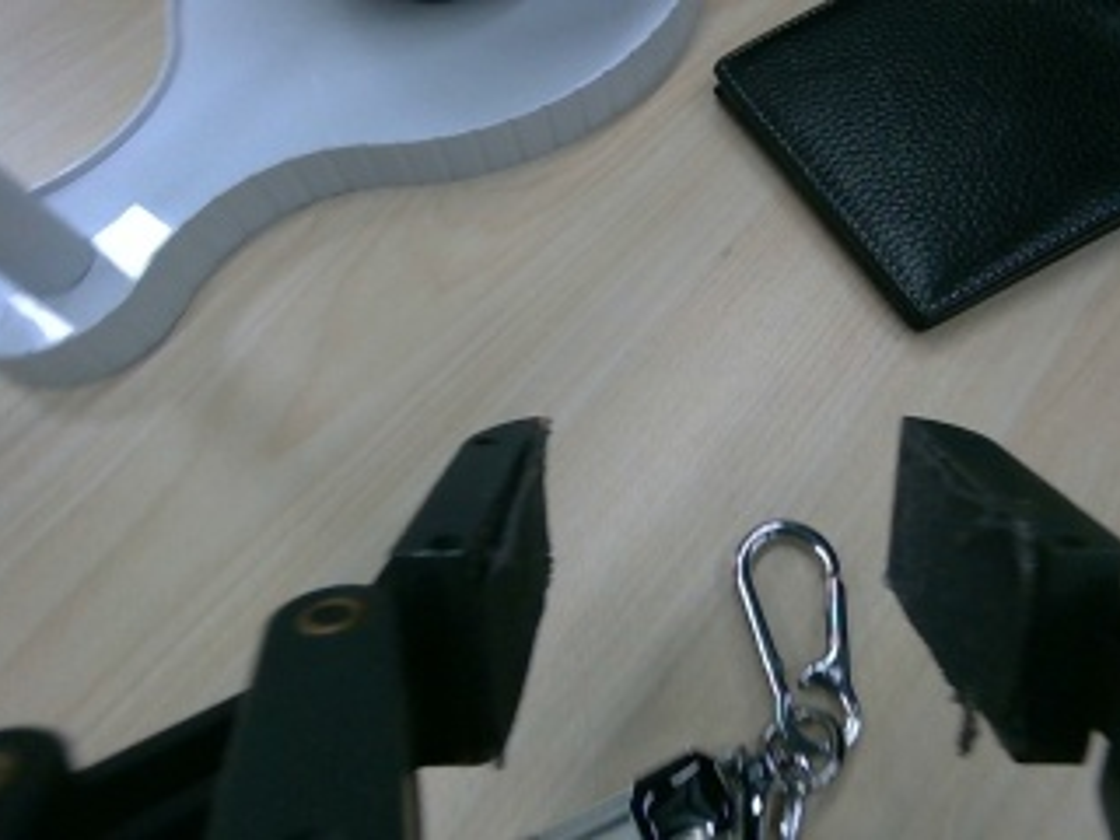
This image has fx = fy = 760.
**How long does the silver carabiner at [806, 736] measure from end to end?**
50 millimeters.

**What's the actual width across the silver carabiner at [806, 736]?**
16 millimeters.

